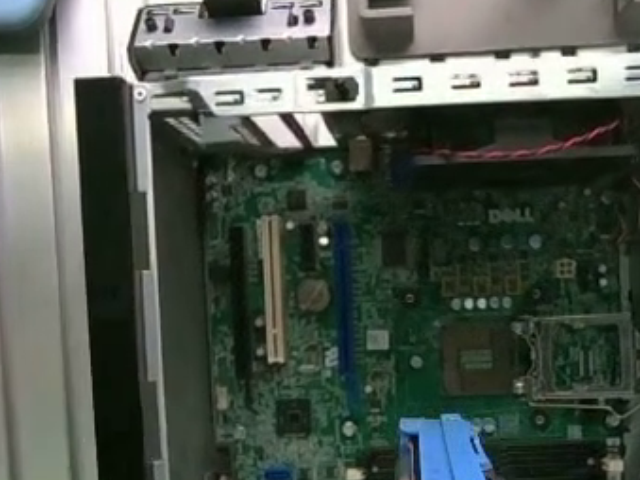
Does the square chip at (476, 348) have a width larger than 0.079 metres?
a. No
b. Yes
a

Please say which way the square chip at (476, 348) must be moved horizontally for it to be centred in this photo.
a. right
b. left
b

